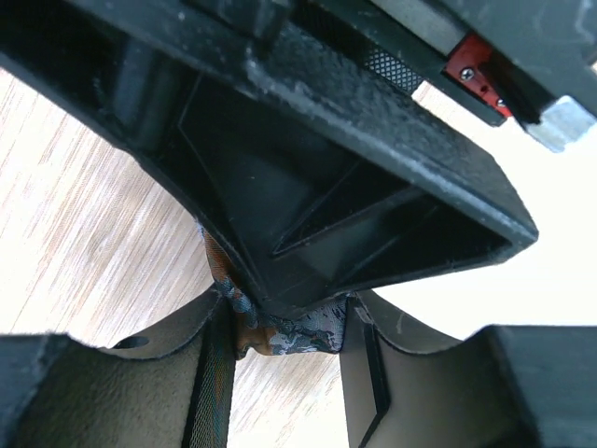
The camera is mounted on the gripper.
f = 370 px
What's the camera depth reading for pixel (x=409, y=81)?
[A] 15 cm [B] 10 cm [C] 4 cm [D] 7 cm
[D] 7 cm
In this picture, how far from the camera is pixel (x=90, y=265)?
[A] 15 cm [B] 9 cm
[A] 15 cm
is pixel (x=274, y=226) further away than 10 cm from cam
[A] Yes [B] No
[B] No
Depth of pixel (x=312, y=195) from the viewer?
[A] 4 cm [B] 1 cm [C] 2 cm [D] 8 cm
[D] 8 cm
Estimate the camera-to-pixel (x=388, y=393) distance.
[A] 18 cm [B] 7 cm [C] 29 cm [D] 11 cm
[B] 7 cm
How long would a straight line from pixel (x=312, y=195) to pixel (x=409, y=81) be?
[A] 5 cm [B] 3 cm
[B] 3 cm
